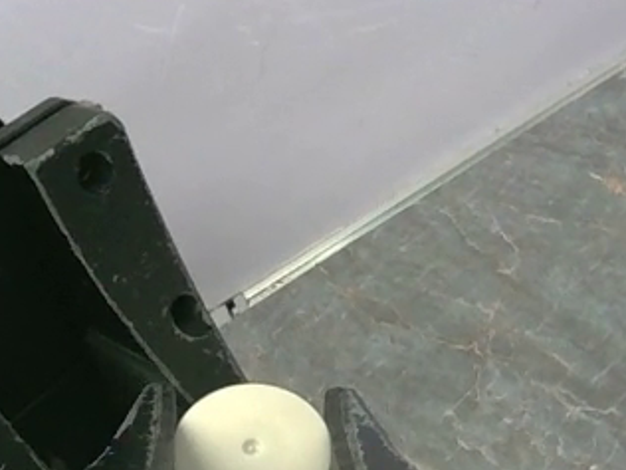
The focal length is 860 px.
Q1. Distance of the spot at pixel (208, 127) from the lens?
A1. 71.0 cm

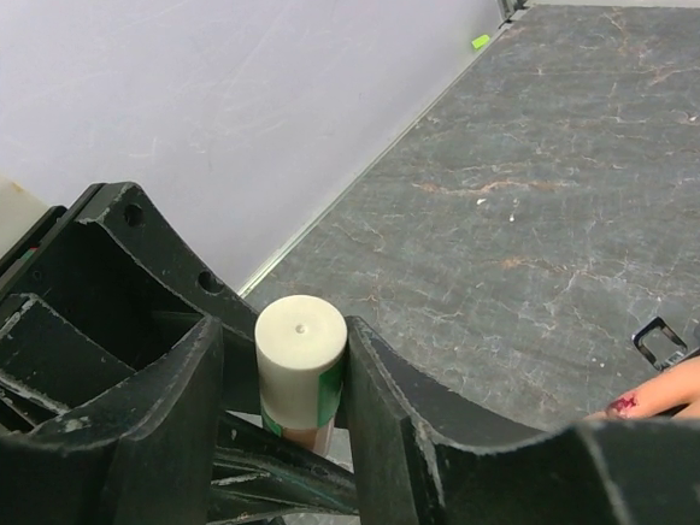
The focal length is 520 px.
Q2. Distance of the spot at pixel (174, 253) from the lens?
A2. 16.3 cm

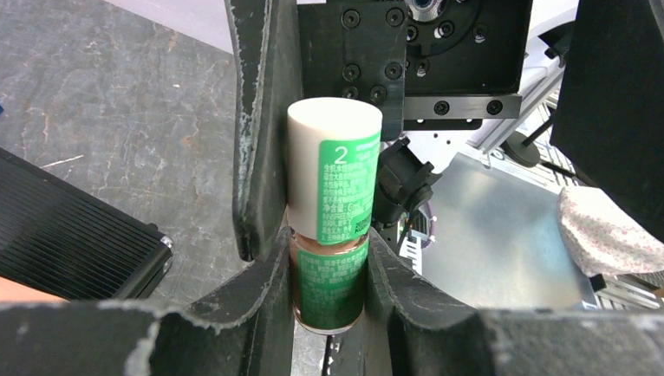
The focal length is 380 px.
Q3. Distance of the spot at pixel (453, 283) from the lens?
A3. 58.7 cm

